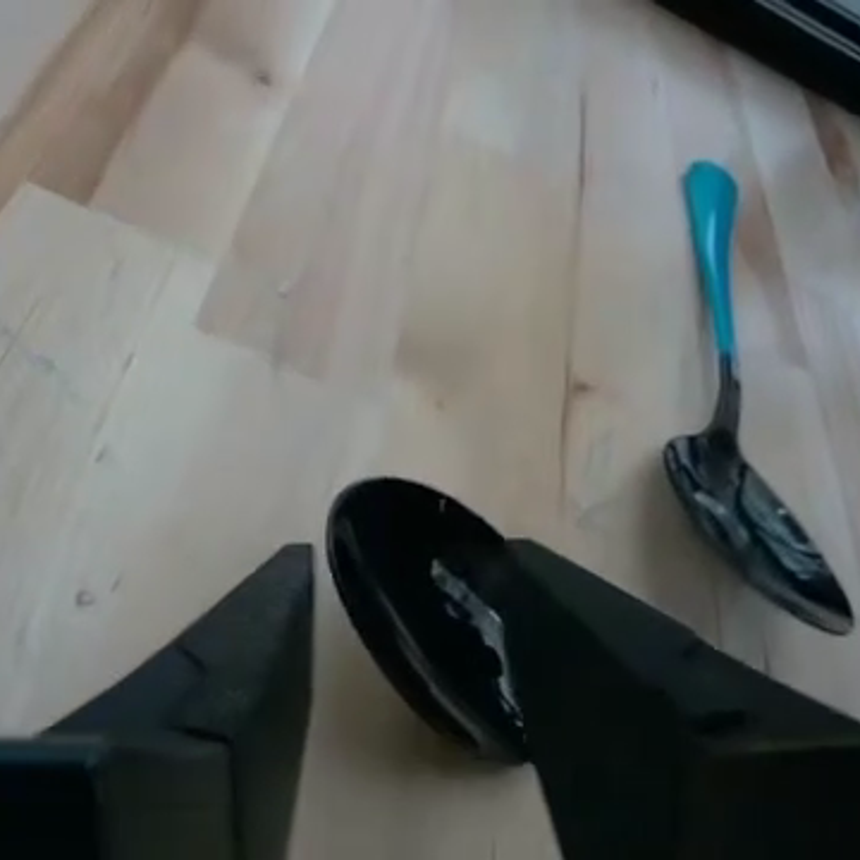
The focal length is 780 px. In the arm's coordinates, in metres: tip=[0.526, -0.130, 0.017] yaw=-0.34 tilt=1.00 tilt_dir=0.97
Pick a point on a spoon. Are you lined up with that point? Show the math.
Spoon: at (428, 619)
Spot straight below the gripper: (391, 590)
Error right in the picture ≈ 0.007 m
Error up in the picture ≈ -0.003 m
Picture right, in the arm's axes = (cos(yaw), sin(yaw)) = (cos(-0.34), sin(-0.34)) = (0.943, -0.333)
Picture up, in the arm's axes = (-sin(yaw), cos(yaw)) = (0.333, 0.943)
Move = error right × picture right + error up × picture up = 0.007 × (0.943, -0.333) + (-0.003) × (0.333, 0.943) = (0.006, -0.005) m
Target = tip + move = (0.526, -0.130) + (0.006, -0.005) = (0.532, -0.135) m
Length of the move = √(0.006² + (-0.005)²) = 0.008 m
Lined up (within 0.02 m)? 0.008 < 0.02, so yes
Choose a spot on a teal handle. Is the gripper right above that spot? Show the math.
Teal handle: at (713, 240)
Spot straight below the gripper: (391, 590)
Error right in the picture ≈ 0.132 m
Error up in the picture ≈ 0.153 m
Picture right, in the arm's axes = (cos(yaw), sin(yaw)) = (cos(-0.34), sin(-0.34)) = (0.943, -0.333)
Picture up, in the arm's axes = (-sin(yaw), cos(yaw)) = (0.333, 0.943)
Move = error right × picture right + error up × picture up = 0.132 × (0.943, -0.333) + 0.153 × (0.333, 0.943) = (0.175, 0.100) m
Target = tip + move = (0.526, -0.130) + (0.175, 0.100) = (0.701, -0.030) m
Length of the move = √(0.175² + 0.100²) = 0.202 m
Lined up (within 0.02 m)? 0.202 ≥ 0.02, so no
